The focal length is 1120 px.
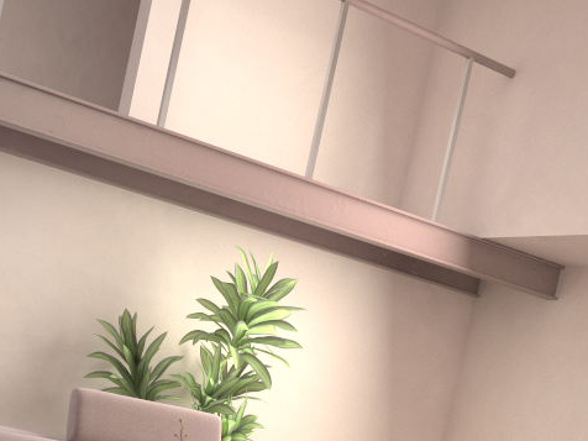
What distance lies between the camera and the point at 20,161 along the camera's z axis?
587cm

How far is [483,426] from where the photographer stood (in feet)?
23.2

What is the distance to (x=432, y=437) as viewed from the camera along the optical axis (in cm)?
728

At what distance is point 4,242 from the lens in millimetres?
5802

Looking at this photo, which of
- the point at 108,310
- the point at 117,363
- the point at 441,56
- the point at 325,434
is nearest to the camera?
the point at 117,363

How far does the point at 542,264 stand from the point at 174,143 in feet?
8.24

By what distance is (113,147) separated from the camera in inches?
212

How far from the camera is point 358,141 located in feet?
23.4

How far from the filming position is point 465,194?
267 inches

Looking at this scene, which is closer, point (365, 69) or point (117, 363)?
point (117, 363)

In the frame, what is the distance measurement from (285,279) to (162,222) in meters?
0.93

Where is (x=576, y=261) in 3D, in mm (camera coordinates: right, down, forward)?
(1634, 248, 6661)

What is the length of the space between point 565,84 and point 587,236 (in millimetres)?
905

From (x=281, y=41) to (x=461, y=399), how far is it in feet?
8.26

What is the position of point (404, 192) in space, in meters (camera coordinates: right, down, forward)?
(0.70, -0.16, 7.30)

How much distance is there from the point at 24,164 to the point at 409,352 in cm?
275

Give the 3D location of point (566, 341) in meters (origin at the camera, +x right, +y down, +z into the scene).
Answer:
(1.61, 0.72, 6.71)

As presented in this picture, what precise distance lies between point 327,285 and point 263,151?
88cm

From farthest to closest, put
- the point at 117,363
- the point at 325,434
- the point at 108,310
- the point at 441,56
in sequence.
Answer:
the point at 441,56 → the point at 325,434 → the point at 108,310 → the point at 117,363

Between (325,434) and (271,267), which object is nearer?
(271,267)

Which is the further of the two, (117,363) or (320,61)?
(320,61)

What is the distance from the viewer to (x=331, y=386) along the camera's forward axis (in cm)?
687

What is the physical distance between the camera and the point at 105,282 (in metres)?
6.09
